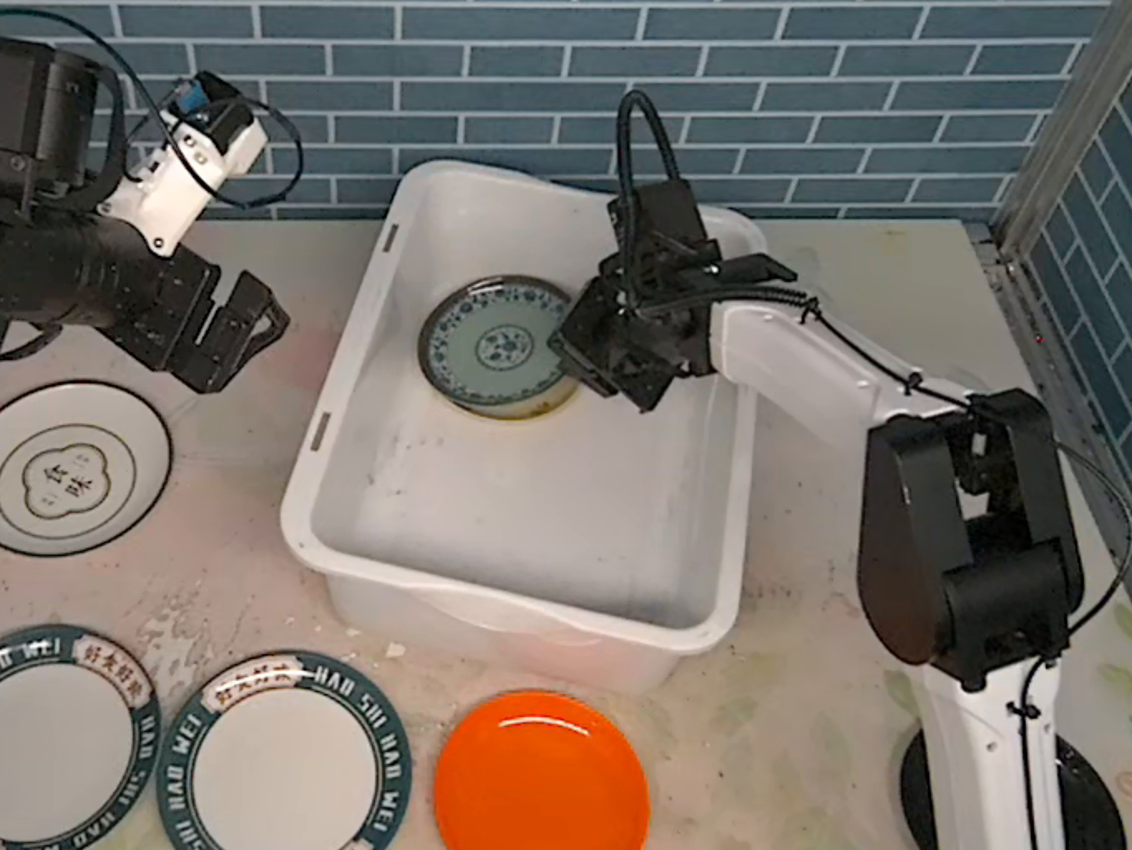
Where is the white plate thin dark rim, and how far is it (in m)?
(70, 465), 1.048 m
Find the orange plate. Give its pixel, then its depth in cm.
(540, 794), 87.0 cm
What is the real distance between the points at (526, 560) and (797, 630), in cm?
21.9
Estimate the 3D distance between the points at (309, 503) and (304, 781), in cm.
20.0
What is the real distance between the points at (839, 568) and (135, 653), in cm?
56.6
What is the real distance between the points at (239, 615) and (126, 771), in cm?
14.6
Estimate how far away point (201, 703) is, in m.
0.900
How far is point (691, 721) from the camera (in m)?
0.913
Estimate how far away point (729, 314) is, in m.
0.764
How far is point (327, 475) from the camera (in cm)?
88.3
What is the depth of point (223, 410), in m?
1.086
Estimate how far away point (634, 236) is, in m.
0.865
